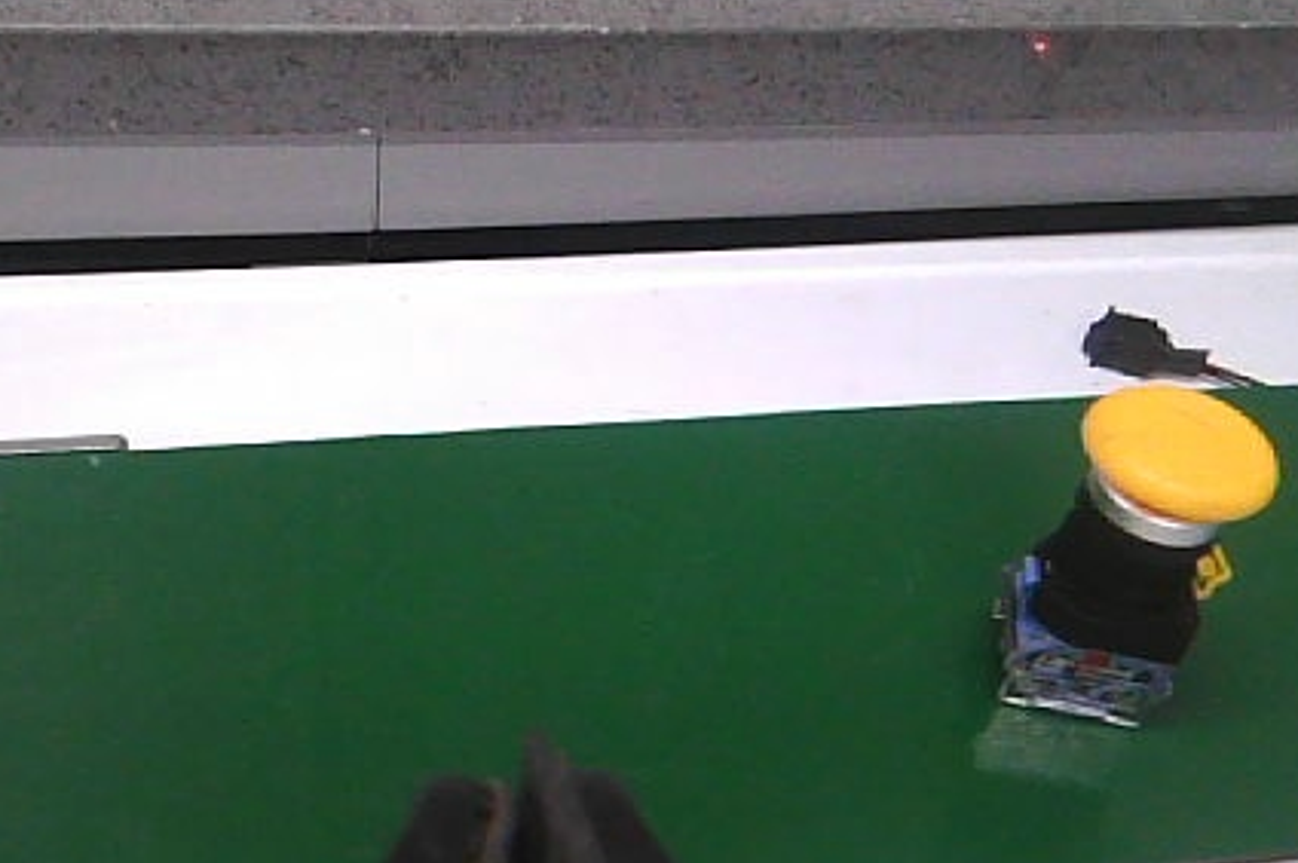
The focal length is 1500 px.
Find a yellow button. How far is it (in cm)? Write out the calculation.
Location: (1180, 451)
Edge pixels: (1088, 454), (1275, 454)
Apparent span = 1275 - 1088 = 187 px
Real span: about 3.7 cm
Depth = focal length * real span / apparent span = 1500 * 3.7 / 187 = 29.7 cm
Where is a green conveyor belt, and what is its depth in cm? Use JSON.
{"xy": [105, 717], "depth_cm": 32.7}
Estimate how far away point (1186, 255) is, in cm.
60.4
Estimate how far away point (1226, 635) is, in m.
0.37
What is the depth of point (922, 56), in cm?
52.9
